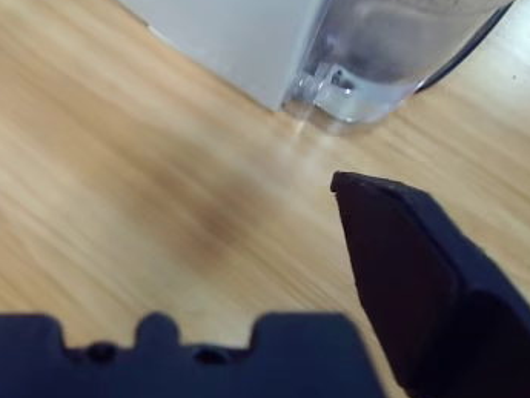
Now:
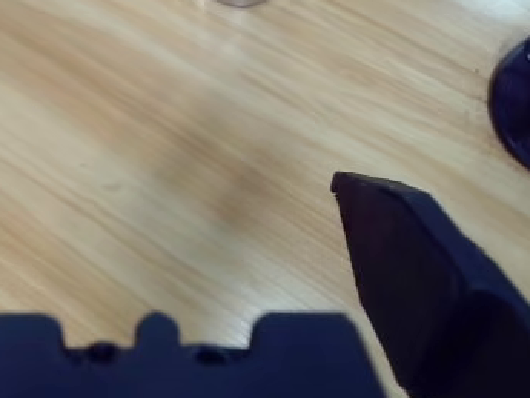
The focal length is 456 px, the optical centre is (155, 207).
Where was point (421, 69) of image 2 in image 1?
[528, 224]
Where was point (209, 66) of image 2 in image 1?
[307, 195]
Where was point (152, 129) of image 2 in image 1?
[244, 256]
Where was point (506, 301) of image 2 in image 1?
on the gripper
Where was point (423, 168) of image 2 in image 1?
hidden
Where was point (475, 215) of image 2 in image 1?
out of view
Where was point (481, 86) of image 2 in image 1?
out of view
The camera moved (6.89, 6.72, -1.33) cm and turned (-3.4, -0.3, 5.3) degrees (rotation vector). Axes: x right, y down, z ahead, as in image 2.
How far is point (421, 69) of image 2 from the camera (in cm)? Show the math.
In image 1: (528, 224)
Lens distortion: small
Corrected for the turn = (528, 224) rotated by (3.4, 0.3, -5.3) degrees = (531, 162)
Parallax in x = 531 − 421 = 110 px
Pixels from centre = 531 − 155 = 376 px
Depth = (focal length × move right − pixels from centre × move ahead) ÷ parallax = (456 × 6.89 − 376 × (-1.33)) ÷ 110 = (3141.84 − (-500.08)) ÷ 110 = 3641.92 ÷ 110 = 33.1 cm
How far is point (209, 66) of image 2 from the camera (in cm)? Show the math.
In image 1: (307, 195)
Lens distortion: small
Corrected for the turn = (307, 195) rotated by (3.4, 0.3, -5.3) degrees = (307, 154)
Parallax in x = 307 − 209 = 98 px
Pixels from centre = 307 − 155 = 152 px
Depth = (focal length × move right − pixels from centre × move ahead) ÷ parallax = (456 × 6.89 − 152 × (-1.33)) ÷ 98 = (3141.84 − (-202.16)) ÷ 98 = 3344 ÷ 98 = 34.1 cm
